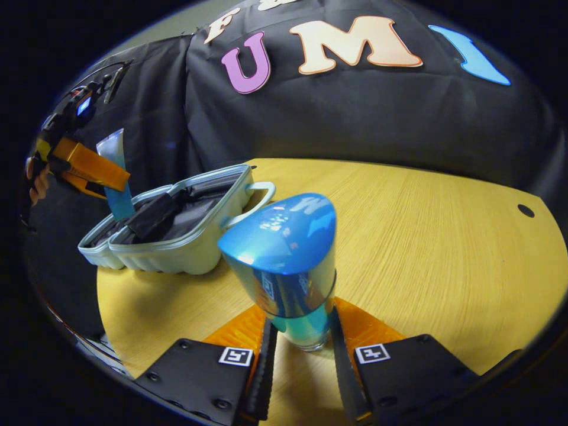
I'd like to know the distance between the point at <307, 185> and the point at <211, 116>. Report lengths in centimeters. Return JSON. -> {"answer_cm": 81.2}
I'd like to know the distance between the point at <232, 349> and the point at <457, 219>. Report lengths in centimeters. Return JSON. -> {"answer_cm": 34.8}
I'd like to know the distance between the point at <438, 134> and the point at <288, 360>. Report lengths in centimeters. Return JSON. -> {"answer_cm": 59.7}
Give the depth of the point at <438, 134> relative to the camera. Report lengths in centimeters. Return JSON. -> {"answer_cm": 33.8}
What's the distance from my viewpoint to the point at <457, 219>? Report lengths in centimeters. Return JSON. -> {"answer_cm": 21.6}
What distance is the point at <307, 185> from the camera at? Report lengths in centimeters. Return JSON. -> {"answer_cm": 45.3}
